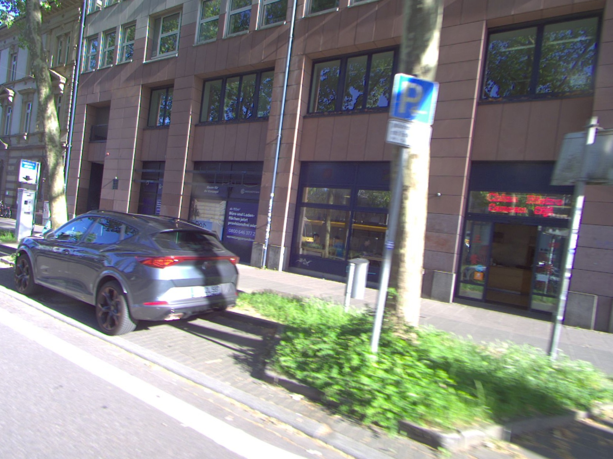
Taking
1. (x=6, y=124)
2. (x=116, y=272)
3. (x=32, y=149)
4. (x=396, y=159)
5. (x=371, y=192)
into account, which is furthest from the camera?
(x=6, y=124)

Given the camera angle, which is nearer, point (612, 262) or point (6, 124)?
point (612, 262)

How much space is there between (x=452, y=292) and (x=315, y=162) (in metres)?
6.15

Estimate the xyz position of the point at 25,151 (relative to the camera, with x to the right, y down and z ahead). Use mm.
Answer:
(-18895, -5061, 24646)

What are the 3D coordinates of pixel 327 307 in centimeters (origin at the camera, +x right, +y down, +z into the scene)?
(37, 131, 657)

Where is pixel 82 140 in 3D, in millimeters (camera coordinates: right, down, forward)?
(-12574, -4824, 20739)

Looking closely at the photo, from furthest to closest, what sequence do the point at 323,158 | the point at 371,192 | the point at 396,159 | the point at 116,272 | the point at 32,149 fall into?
the point at 32,149, the point at 371,192, the point at 323,158, the point at 116,272, the point at 396,159

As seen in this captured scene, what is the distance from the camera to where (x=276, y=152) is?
43.9 feet

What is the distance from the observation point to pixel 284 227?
13.2m

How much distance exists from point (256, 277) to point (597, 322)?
8.22 meters

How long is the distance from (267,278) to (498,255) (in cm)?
1386

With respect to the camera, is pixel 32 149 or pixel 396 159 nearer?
pixel 396 159

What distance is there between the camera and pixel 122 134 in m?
18.7

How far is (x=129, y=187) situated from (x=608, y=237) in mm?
18074

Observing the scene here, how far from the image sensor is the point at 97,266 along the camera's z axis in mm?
4850

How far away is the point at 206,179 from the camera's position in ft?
53.1

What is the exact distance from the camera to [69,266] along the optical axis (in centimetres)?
523

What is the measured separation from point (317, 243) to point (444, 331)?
816 centimetres

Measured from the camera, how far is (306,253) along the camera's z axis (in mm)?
13775

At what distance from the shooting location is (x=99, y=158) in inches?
802

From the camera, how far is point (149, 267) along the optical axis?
4.40 metres

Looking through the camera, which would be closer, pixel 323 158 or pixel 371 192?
pixel 323 158

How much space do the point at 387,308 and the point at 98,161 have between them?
2104 cm
